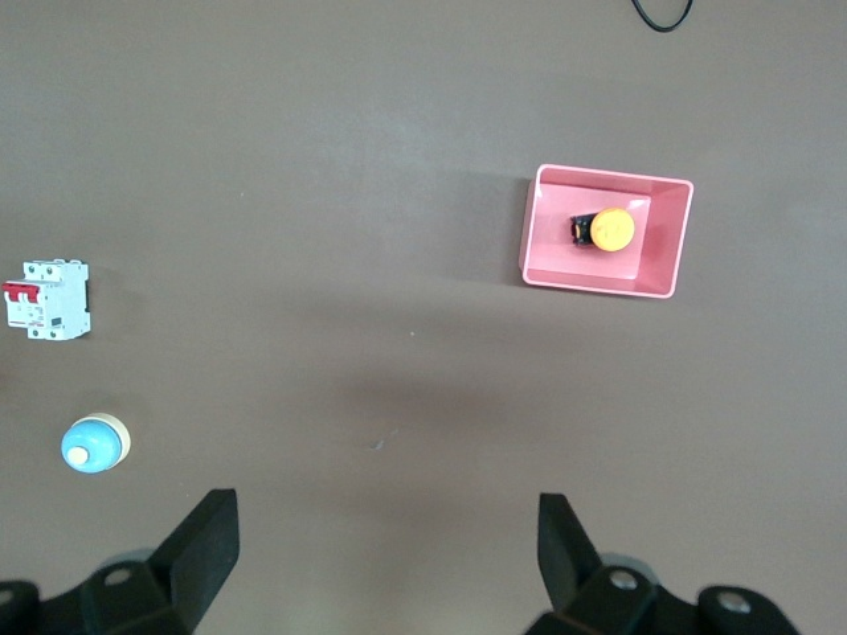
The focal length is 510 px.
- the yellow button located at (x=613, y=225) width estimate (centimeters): 4.0
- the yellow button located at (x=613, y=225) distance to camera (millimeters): 457
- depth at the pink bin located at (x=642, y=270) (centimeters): 53.6
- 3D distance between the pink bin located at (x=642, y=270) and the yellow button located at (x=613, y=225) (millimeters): 103
